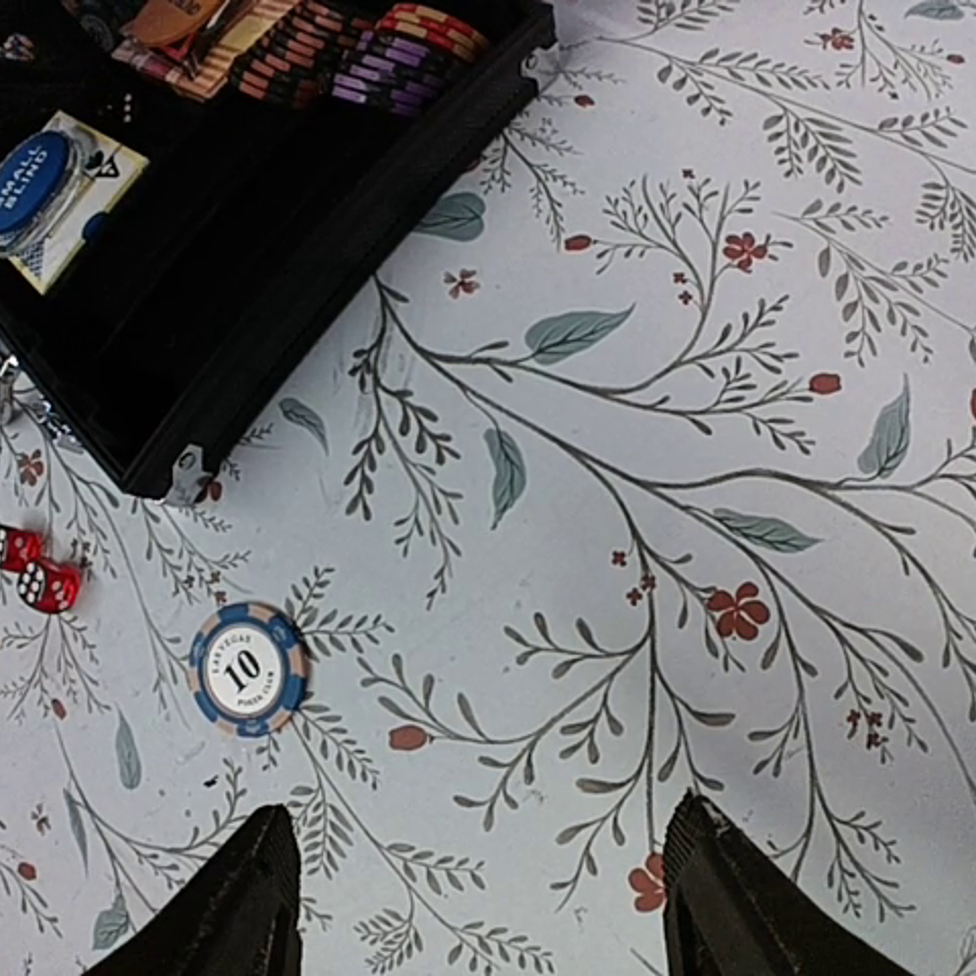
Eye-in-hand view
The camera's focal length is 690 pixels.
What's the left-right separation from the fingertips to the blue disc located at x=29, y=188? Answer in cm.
18 cm left
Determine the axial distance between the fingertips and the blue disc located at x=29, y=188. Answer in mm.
185 mm
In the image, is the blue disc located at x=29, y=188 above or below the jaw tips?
above
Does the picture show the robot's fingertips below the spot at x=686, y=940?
no
